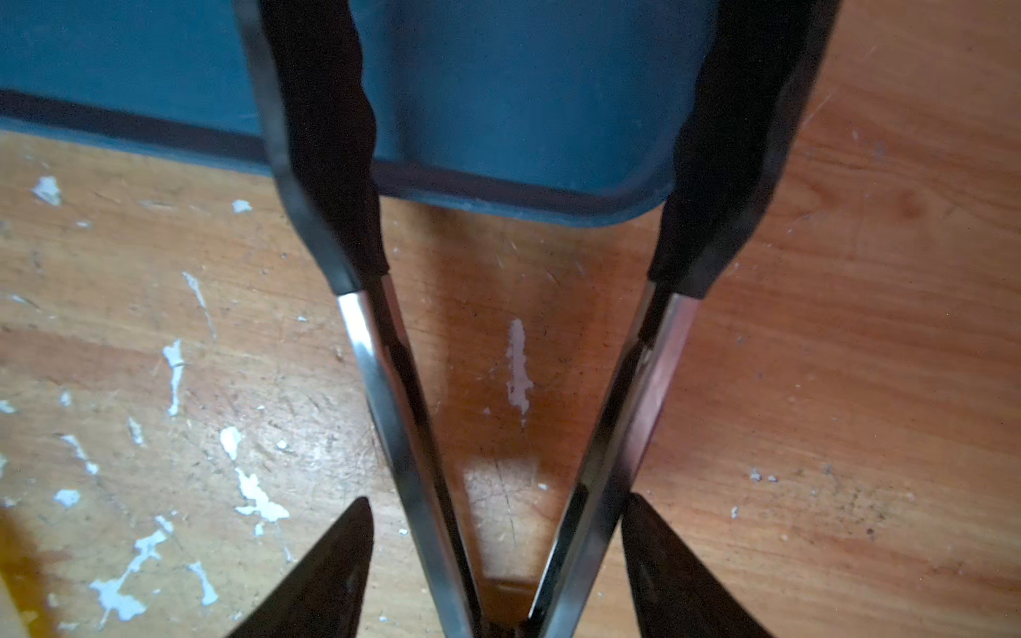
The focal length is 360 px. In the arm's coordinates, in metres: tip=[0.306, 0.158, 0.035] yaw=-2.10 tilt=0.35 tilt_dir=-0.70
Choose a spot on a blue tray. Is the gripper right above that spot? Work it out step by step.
Blue tray: pixel (529, 100)
Where the gripper would land: (497, 466)
Offset right in the picture ~ 0.008 m
Offset up in the picture ~ 0.105 m
Picture right, in the arm's axes = (cos(yaw), sin(yaw)) = (cos(-2.10), sin(-2.10)) = (-0.505, -0.863)
Picture up, in the arm's axes = (-sin(yaw), cos(yaw)) = (0.863, -0.505)
Move = offset right * picture right + offset up * picture up = 0.008 * (-0.505, -0.863) + 0.105 * (0.863, -0.505) = (0.087, -0.060) m
Target = tip + move = (0.306, 0.158) + (0.087, -0.060) = (0.393, 0.098) m
Distance to move = sqrt(0.087**2 + (-0.060)**2) = 0.106 m
Lined up (within 0.02 m)? 0.106 >= 0.02, so no
